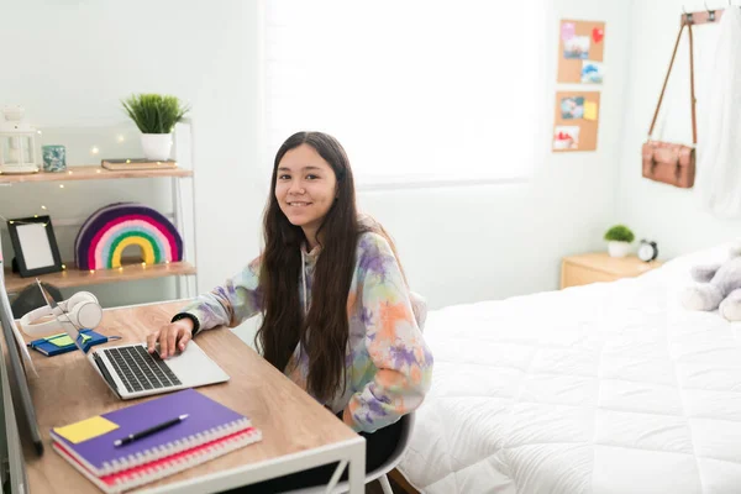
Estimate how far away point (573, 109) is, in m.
3.961
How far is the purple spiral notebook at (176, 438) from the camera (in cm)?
122.9
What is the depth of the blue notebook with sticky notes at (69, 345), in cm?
176.5
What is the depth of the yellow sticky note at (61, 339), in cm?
177.8
